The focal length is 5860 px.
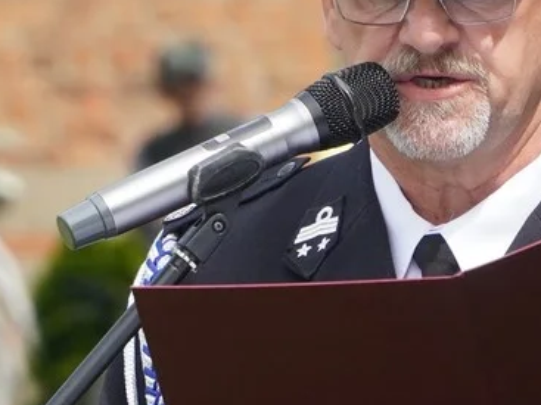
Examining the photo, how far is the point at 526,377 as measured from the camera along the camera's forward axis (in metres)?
5.48

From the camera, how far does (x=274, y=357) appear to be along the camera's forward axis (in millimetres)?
5524

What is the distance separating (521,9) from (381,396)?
100cm

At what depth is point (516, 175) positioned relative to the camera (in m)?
6.56

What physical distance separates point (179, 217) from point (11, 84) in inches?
1164

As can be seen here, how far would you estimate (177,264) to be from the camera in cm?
604

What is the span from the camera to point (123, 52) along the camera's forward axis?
35545mm

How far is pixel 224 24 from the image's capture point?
3543cm

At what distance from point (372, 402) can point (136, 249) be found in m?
18.0

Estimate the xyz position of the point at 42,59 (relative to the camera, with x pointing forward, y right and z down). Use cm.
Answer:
(3553, -138, -86)

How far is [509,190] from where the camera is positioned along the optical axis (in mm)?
6542

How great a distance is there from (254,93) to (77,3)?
1198mm

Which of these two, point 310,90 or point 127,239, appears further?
point 127,239

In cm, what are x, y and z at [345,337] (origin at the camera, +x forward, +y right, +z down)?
(547, 7, 13)

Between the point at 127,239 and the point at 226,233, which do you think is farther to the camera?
the point at 127,239

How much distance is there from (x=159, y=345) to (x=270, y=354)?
0.12m

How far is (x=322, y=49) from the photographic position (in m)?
36.8

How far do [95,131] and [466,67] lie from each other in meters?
29.3

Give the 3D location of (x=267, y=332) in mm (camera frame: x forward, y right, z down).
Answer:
(5500, -3, 122)

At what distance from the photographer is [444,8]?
6344mm
